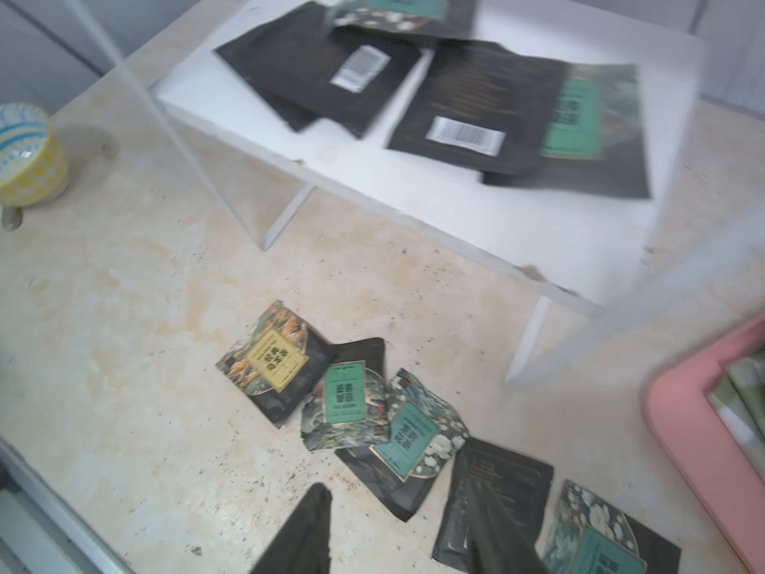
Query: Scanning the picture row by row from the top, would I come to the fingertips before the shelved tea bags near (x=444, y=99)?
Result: No
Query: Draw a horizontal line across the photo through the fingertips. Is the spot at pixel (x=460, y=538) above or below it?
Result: Below
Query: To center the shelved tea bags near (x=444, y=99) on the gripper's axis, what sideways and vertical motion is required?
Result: Right 2.3cm / up 10.4cm
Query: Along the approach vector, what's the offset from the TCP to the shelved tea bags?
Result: 14.7cm
